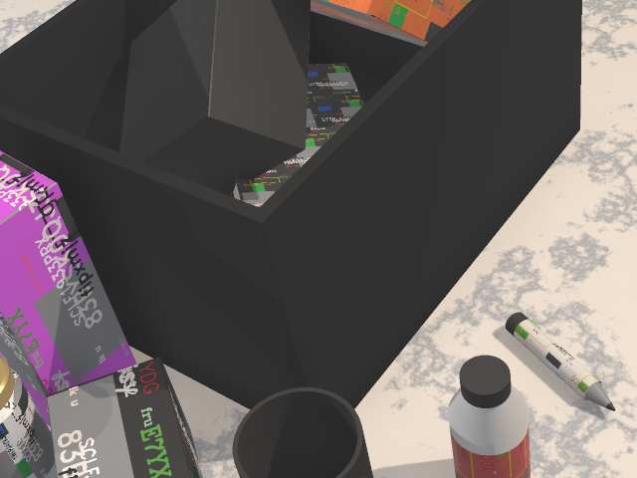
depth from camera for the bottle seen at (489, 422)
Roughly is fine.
The depth at the bottle seen at (489, 422) is 24 inches.
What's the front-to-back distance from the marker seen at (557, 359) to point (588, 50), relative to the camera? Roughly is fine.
From the camera, point (588, 50) is more distant than the marker seen at (557, 359) by 11 inches.
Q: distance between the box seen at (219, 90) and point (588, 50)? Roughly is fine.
Measured point to point, the box seen at (219, 90) and point (588, 50) are 19 inches apart.
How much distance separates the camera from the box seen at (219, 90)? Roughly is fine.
The camera sees the box seen at (219, 90) at a depth of 28 inches.
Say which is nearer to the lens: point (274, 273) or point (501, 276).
Between point (274, 273) and point (501, 276), the lens is nearest to point (274, 273).
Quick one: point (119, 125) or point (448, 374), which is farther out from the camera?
Seen from the camera, of point (448, 374) and point (119, 125) the further one is point (119, 125).
